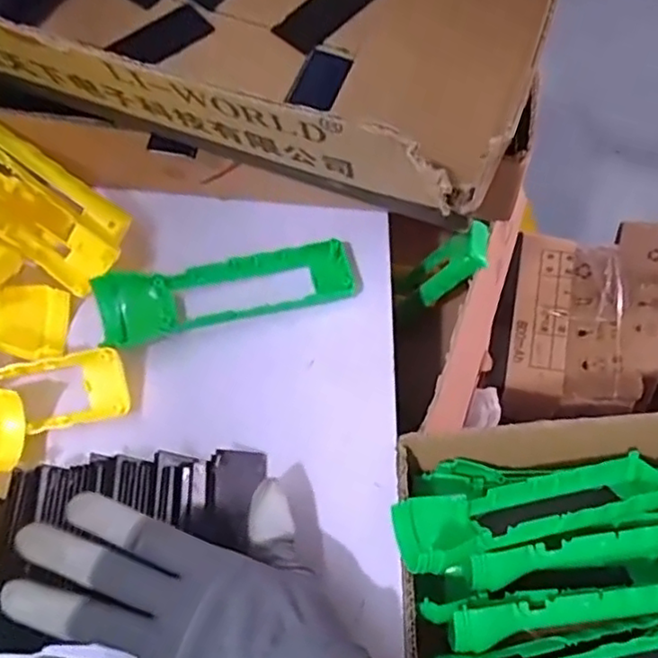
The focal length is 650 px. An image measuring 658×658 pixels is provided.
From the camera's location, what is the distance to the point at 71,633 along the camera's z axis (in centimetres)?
30.7

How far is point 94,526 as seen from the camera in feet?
1.074

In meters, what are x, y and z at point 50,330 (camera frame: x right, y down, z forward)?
(-0.175, 0.003, 0.438)

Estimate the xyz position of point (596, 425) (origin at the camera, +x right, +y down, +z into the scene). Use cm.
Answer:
(16.9, 6.1, 39.4)

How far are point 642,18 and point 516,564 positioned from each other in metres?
1.149

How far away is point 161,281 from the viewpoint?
0.437m

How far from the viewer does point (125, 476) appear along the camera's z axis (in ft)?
1.241

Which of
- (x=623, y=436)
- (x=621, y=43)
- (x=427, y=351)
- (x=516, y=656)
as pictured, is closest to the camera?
(x=516, y=656)

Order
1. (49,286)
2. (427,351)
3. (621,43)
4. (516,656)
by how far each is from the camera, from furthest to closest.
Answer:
(621,43), (427,351), (49,286), (516,656)

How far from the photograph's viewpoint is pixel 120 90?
36.5 cm

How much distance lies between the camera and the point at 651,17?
3.812ft

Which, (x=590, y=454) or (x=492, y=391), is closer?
(x=590, y=454)

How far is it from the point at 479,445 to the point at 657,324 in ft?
1.321

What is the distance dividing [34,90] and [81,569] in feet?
0.904

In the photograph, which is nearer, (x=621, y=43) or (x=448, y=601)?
(x=448, y=601)

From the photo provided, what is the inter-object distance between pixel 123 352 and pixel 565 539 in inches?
11.56

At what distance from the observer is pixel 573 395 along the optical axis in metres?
0.680

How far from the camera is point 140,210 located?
500 mm

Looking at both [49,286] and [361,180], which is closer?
[361,180]

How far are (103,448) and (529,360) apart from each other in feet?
1.486

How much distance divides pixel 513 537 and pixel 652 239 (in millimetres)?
541

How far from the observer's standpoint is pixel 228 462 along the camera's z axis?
0.392m

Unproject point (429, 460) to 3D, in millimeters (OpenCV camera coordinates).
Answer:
(66, 86, 416)
